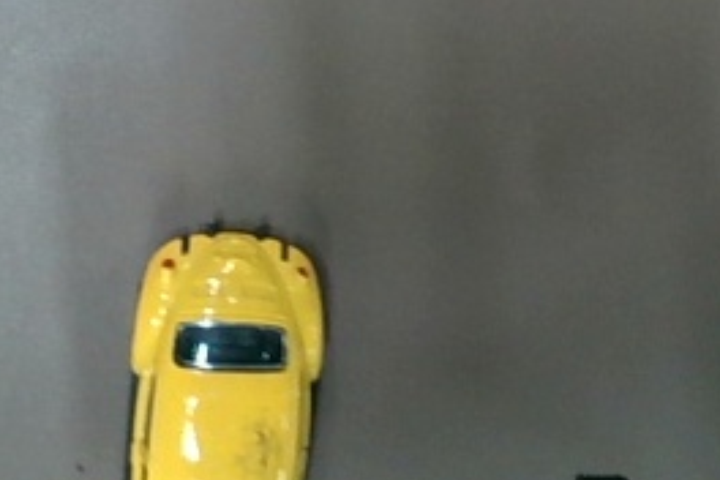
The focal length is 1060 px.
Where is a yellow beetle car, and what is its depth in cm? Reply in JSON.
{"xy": [227, 323], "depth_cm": 24.3}
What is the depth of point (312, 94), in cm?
26.9
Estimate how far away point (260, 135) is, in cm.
26.9
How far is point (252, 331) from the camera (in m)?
0.243
